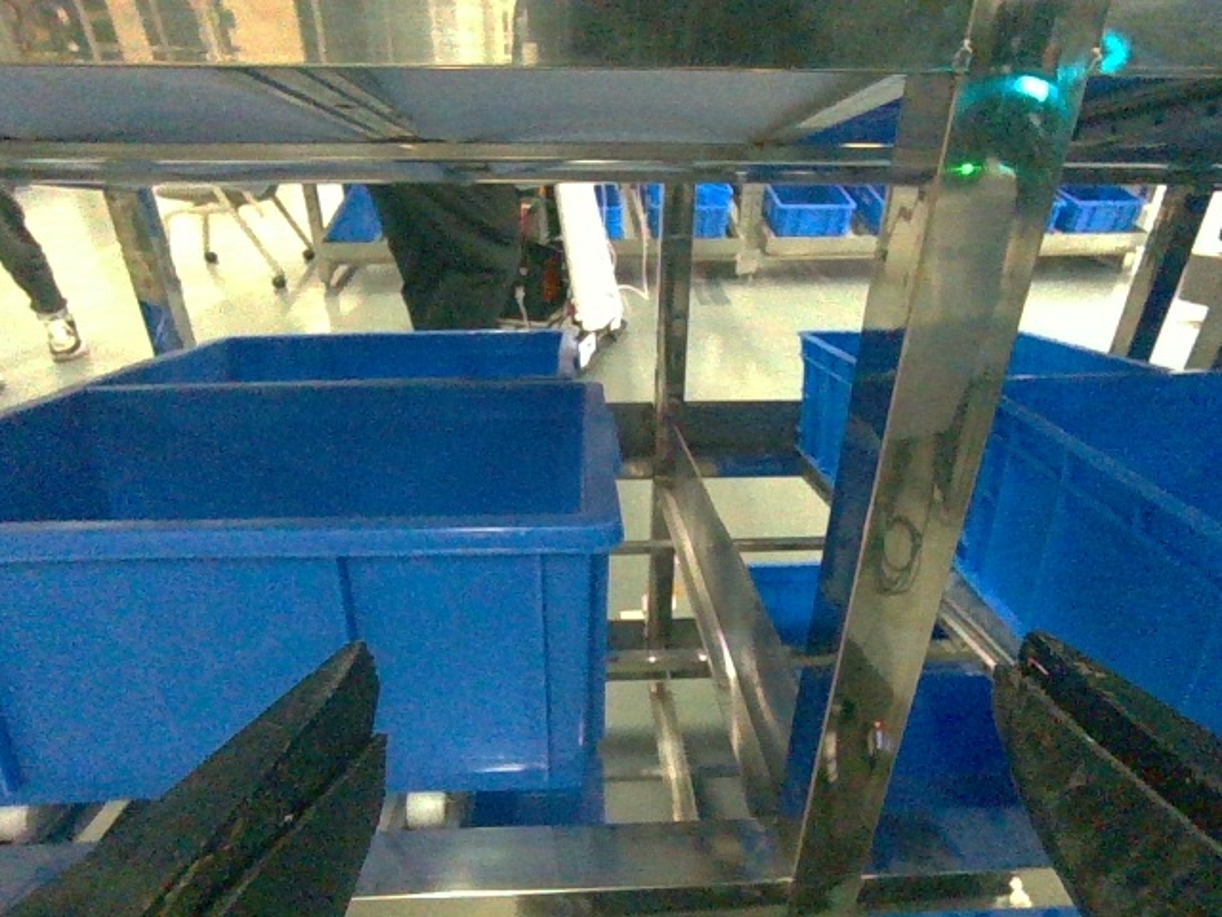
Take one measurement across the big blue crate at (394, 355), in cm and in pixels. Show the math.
Physical span ~ 48.1 cm
Edges: (151, 360), (573, 353)
Span in pixels = sqrt((573 - 151)**2 + (360 - 353)**2) = 422 px
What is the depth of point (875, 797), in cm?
36.3
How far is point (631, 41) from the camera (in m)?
0.202
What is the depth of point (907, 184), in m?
0.242
